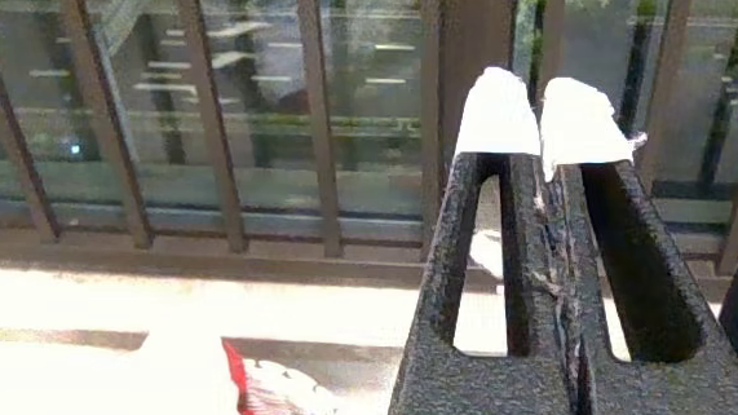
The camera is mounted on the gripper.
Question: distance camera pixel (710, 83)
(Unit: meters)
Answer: 0.897 m, roughly.

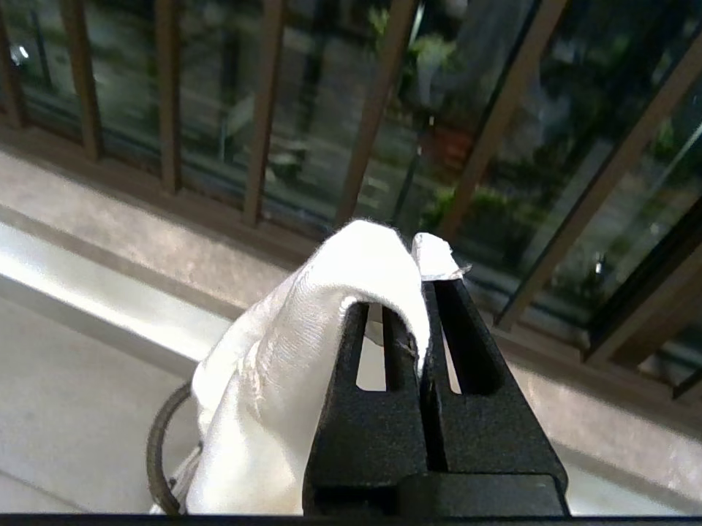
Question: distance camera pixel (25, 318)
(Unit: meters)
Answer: 0.870 m, roughly.

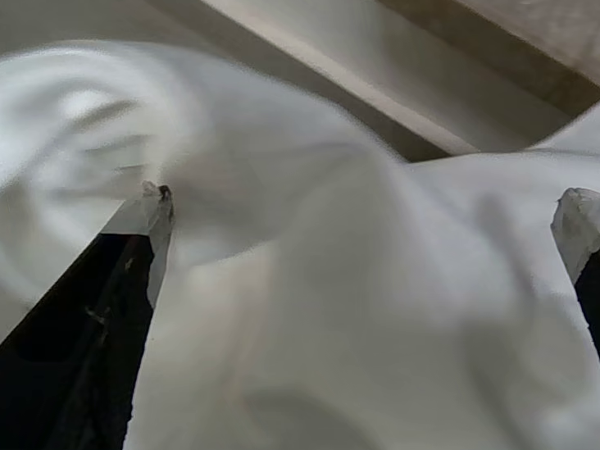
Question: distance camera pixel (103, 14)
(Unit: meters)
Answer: 0.606 m, roughly.

